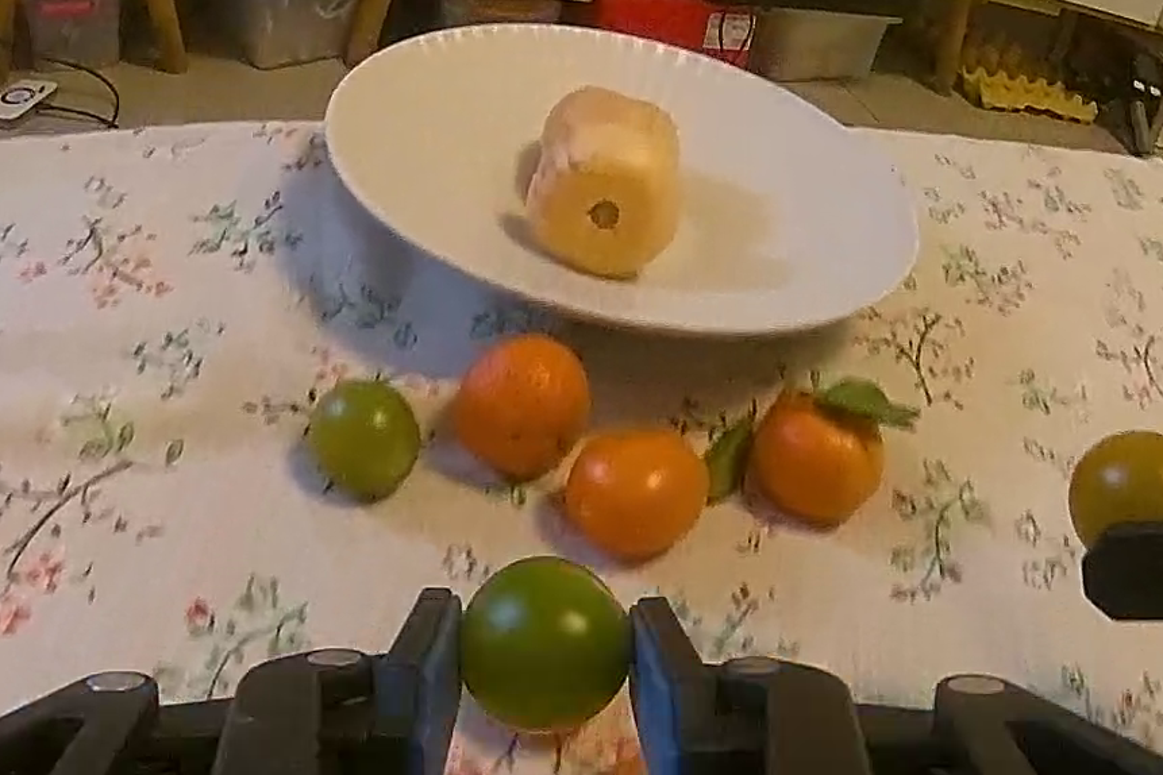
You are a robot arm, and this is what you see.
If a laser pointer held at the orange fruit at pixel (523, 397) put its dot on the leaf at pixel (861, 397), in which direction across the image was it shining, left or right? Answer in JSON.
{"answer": "right"}
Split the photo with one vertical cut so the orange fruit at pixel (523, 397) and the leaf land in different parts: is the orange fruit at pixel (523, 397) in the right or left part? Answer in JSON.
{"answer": "left"}
